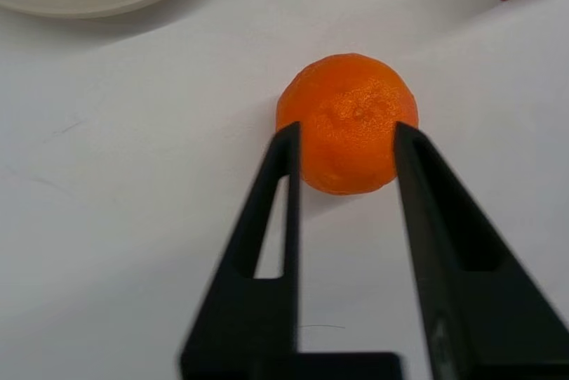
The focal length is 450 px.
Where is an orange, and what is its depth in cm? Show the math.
Pixel: (347, 98)
Edge pixels: (317, 61), (383, 185)
Apparent size = √((383 - 317)² + (185 - 61)²) = 140 px
True size ≈ 6.8 cm
Depth = focal length · true size / apparent size = 450 · 6.8 / 140 = 21.9 cm
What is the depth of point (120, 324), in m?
0.262
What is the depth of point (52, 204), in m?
0.257
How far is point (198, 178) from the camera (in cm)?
26.9
